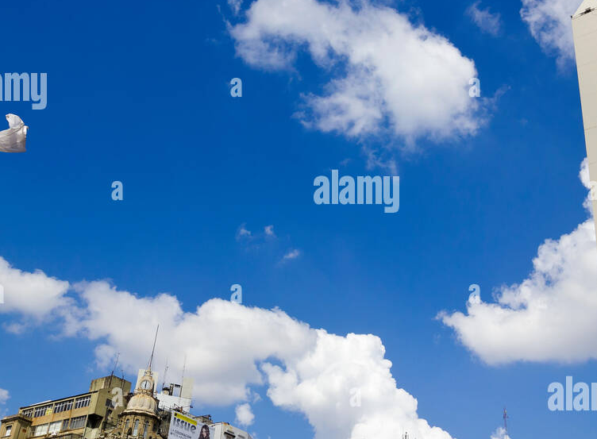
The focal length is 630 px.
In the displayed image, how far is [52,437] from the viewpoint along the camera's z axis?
68.0 m

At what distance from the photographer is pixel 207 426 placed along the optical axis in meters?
70.1

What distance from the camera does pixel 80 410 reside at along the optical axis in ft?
224

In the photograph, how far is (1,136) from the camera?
19.3 metres

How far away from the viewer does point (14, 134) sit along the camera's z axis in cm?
1918

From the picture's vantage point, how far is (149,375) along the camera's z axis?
6849 centimetres

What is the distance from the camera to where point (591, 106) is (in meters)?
21.7
